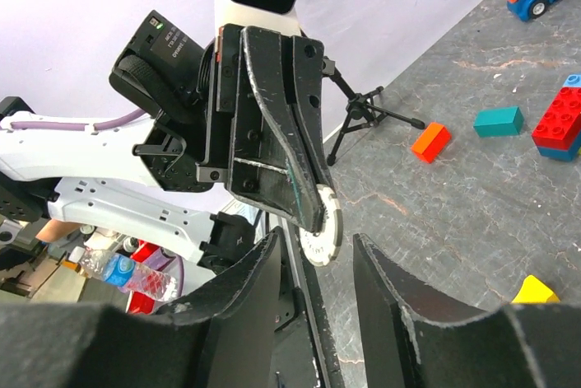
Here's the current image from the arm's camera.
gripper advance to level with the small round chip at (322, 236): 0.4 inches
